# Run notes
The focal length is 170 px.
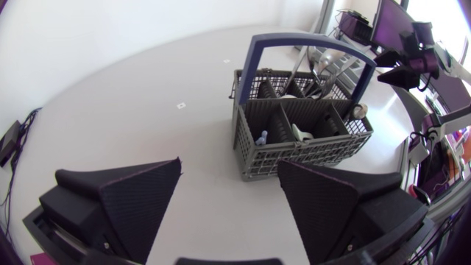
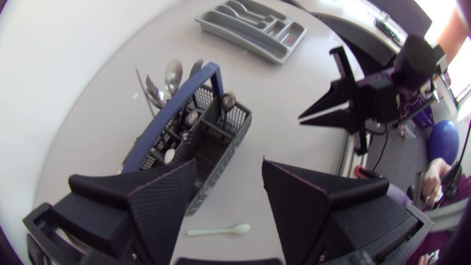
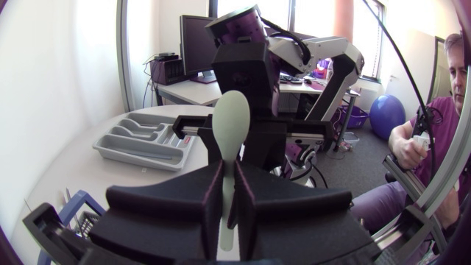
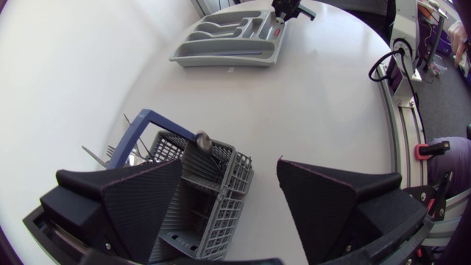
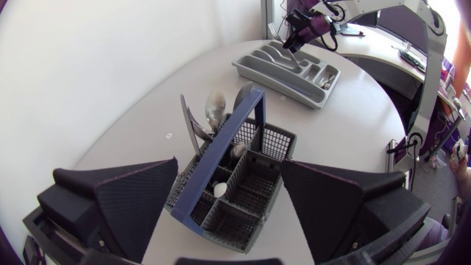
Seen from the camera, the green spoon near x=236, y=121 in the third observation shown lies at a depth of 97 millimeters.
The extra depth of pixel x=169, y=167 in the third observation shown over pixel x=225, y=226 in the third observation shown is 333 millimeters.
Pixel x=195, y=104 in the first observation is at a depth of 379 millimeters.
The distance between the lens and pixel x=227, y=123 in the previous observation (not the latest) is 373 millimeters.
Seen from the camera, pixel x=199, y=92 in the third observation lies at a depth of 1125 millimeters.
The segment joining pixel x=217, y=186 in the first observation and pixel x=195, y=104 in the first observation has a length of 198 millimeters.
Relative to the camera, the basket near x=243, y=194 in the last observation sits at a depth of 313 millimeters.
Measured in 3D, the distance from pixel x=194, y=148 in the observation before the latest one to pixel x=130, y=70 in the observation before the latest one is 644 millimeters.
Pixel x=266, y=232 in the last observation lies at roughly 275 millimeters from the camera.
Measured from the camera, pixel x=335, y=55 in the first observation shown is 261 millimeters away.
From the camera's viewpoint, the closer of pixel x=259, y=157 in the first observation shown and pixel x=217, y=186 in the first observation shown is pixel x=259, y=157 in the first observation shown.
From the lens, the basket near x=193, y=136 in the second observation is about 301 millimeters away.
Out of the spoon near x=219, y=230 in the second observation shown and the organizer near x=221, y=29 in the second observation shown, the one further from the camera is the organizer.
